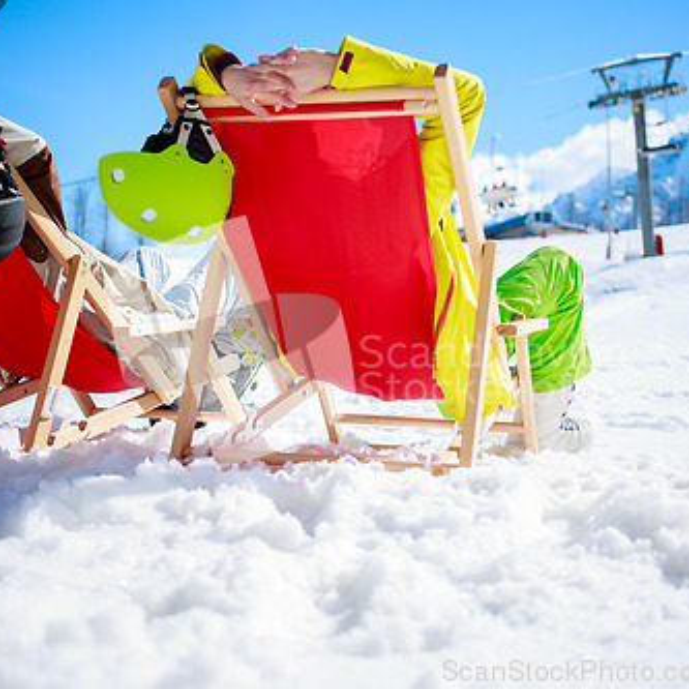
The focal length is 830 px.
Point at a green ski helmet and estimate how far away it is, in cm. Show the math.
Pixel: (172, 181)
Edge pixels: (123, 222), (218, 141)
Size in pixels = sqrt((218 - 123)^2 + (222 - 141)^2) = 125 px
Actual size ≈ 25.5 cm
Depth = focal length * actual size / size in pixels = 830 * 25.5 / 125 = 169.3 cm
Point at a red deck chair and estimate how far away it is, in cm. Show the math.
Pixel: (346, 259)
Edge pixels: (309, 98), (396, 466)
Size in pixels = sqrt((396 - 309)^2 + (466 - 98)^2) = 378 px
Actual size ≈ 82.2 cm
Depth = focal length * actual size / size in pixels = 830 * 82.2 / 378 = 180.5 cm
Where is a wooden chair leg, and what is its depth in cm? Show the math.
Pixel: (478, 356)
Edge pixels: (468, 464), (491, 243)
Size in pixels = sqrt((491 - 468)^2 + (464 - 243)^2) = 222 px
Actual size ≈ 46.2 cm
Depth = focal length * actual size / size in pixels = 830 * 46.2 / 222 = 172.7 cm
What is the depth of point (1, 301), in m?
2.154
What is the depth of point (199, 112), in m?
1.717
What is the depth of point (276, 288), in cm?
195.7
